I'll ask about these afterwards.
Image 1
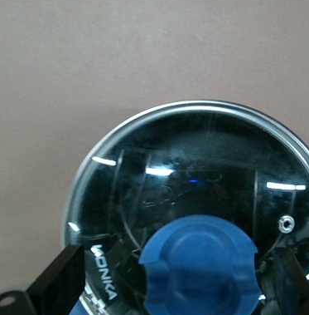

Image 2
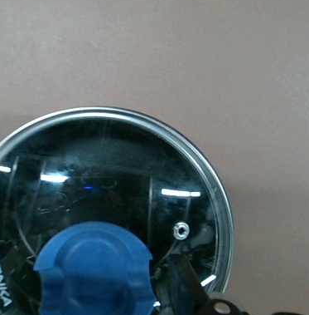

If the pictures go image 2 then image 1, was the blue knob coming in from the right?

no

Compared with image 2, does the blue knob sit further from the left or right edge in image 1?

left

